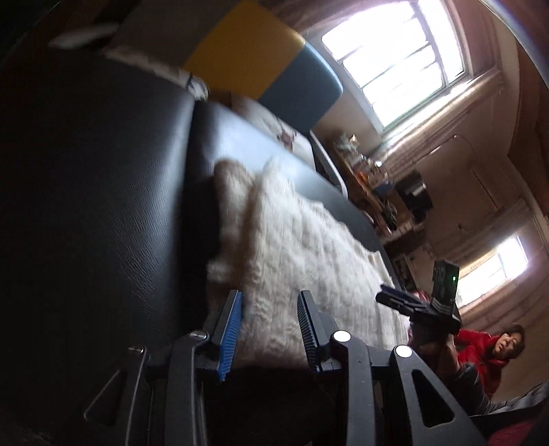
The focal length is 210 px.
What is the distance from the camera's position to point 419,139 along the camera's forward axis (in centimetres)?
134.7

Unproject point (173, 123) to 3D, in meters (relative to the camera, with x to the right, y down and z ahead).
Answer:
(-0.136, -0.162, 0.244)

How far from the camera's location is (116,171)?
0.492 feet

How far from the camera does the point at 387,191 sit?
2.014 m

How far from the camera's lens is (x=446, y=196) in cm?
221.1

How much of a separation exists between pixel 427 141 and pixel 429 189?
125.2 cm

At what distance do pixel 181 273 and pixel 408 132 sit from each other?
6.544 ft

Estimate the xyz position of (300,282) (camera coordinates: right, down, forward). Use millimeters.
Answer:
(27, 38, 181)

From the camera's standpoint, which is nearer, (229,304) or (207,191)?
(229,304)

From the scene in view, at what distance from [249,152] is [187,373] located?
0.362 m

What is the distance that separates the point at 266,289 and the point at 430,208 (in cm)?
320.7

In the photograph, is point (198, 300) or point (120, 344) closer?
point (120, 344)

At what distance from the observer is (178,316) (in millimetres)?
139

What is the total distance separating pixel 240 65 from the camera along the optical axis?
0.643 metres

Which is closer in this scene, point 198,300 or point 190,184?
point 198,300

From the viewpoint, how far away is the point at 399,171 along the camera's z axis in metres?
1.682

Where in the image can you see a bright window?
(395, 58)

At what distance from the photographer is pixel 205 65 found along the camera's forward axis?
1.953 ft
